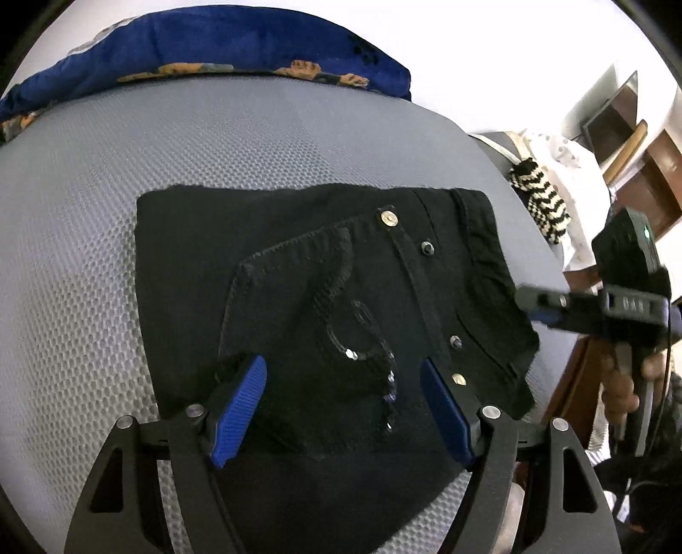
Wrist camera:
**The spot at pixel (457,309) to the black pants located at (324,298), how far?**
roughly 4.0 inches

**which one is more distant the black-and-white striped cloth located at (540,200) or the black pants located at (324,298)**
the black-and-white striped cloth

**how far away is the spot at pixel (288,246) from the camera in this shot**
roughly 5.8 inches

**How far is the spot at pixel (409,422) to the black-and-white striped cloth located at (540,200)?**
roughly 31.0 inches

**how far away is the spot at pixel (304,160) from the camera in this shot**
roughly 8.7 inches

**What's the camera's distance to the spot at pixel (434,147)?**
roughly 14.1 inches

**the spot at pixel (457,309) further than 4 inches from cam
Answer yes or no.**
yes

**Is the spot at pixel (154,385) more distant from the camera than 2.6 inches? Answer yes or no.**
yes

